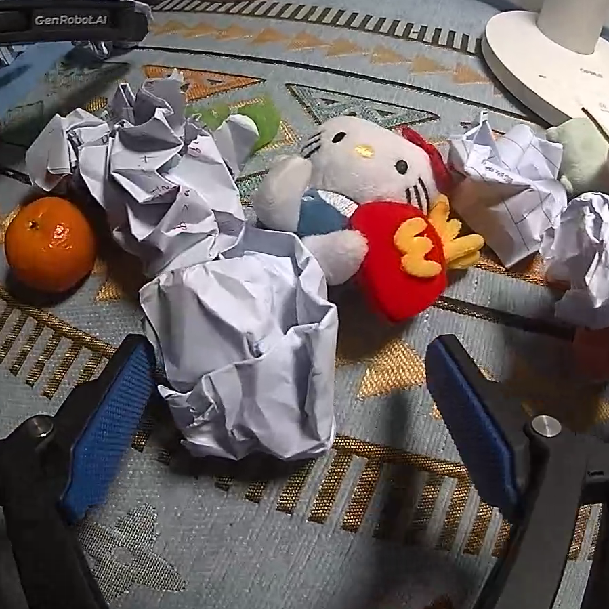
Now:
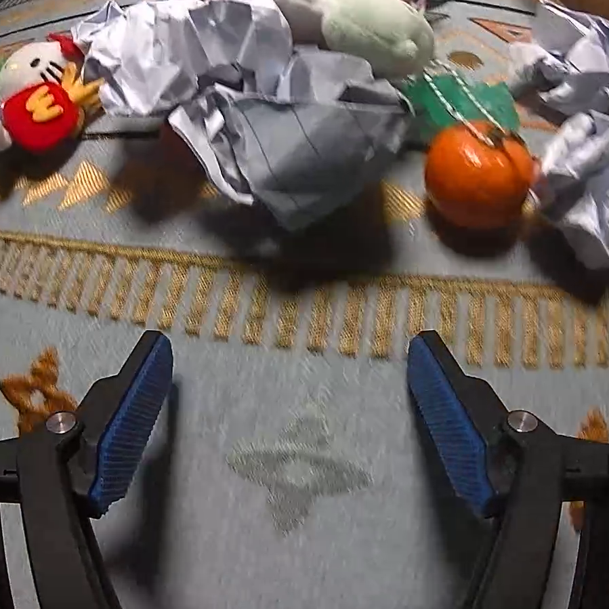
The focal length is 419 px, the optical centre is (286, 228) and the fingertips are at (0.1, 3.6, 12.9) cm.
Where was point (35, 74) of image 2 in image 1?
[398, 186]
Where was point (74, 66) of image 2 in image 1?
[445, 199]
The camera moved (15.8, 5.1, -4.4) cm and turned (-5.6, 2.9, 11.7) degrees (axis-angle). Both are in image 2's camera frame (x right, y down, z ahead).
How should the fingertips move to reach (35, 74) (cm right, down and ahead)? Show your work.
In image 1: (398, 186)
Lens distortion: too large to triangulate
Depth by eye ≈ 17.9 cm
Right of the camera ≈ -13.1 cm
Down from the camera ≈ -8.0 cm
Offset = (right, down, depth) − fingertips = (-13.1, -8.0, 17.9) − (0.1, 3.6, 12.9) = (-13.2, -11.6, 5.0) cm
Between the fingers? no
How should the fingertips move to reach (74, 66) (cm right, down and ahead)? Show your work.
In image 1: (445, 199)
Lens distortion: too large to triangulate
Depth by eye ≈ 19.0 cm
Right of the camera ≈ -11.3 cm
Down from the camera ≈ -8.7 cm
Offset = (right, down, depth) − fingertips = (-11.3, -8.7, 19.0) − (0.1, 3.6, 12.9) = (-11.4, -12.3, 6.1) cm
Between the fingers? no
